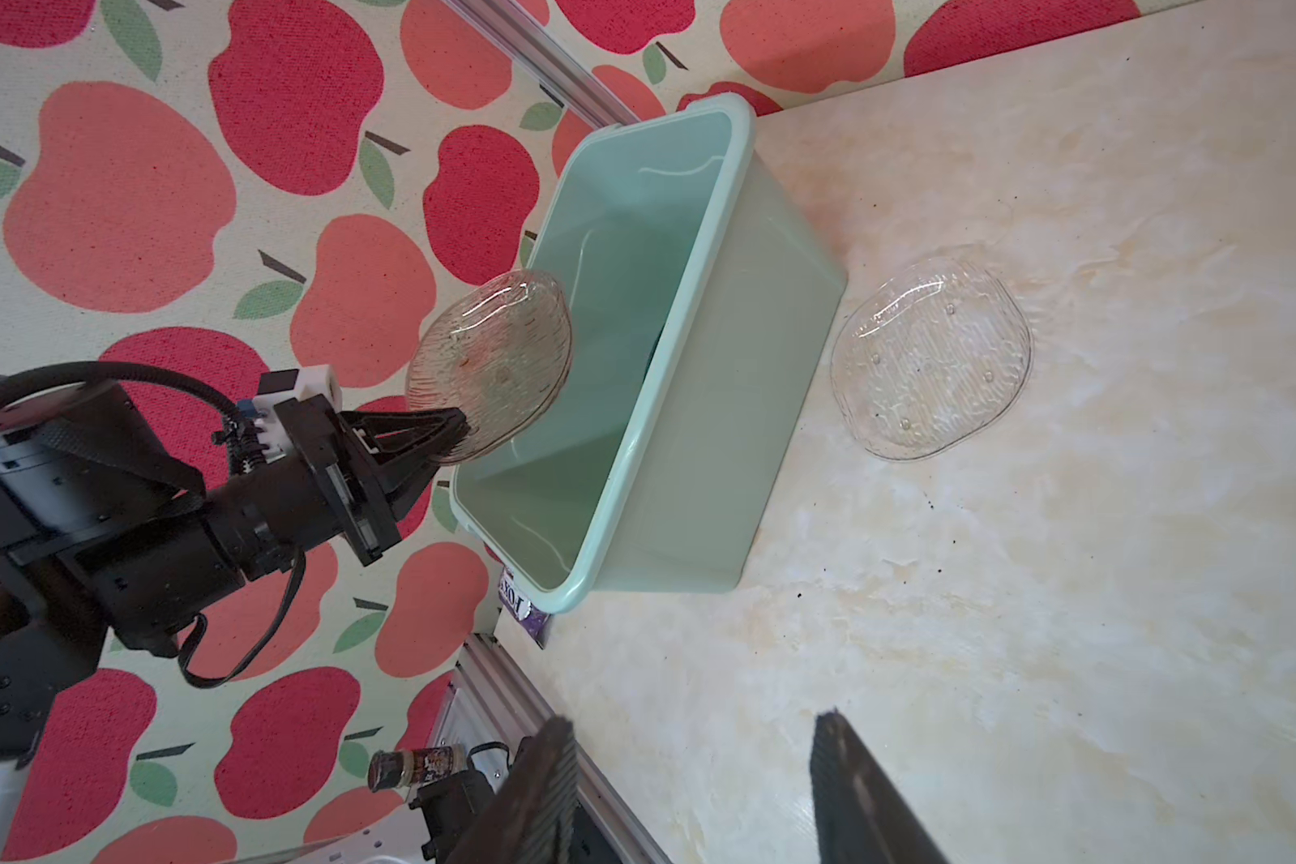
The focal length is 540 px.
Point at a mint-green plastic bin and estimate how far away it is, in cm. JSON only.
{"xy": [620, 498], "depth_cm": 35.0}
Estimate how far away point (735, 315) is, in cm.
39.9
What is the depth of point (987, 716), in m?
0.343
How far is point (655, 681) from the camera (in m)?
0.536
